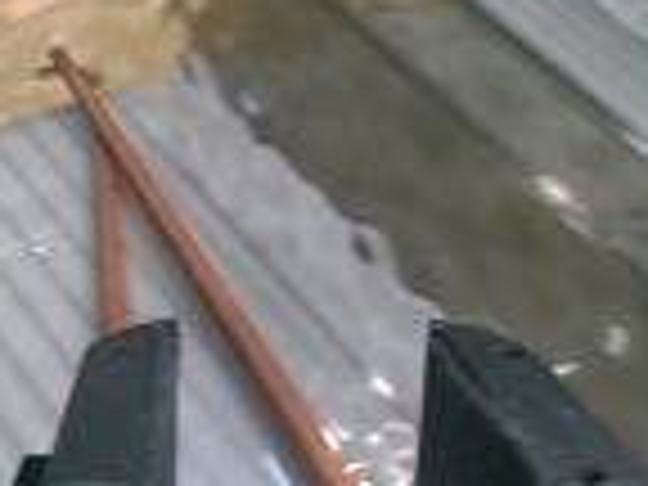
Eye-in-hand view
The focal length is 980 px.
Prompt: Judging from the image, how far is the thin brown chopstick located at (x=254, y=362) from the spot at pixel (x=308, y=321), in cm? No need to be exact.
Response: ~2cm.

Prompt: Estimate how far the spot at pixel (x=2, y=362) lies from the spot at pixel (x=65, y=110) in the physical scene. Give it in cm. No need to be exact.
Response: ~8cm.

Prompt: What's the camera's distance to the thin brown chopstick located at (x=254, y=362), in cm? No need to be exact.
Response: ~22cm.

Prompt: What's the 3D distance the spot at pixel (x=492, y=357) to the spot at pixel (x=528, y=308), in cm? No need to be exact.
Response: ~9cm.

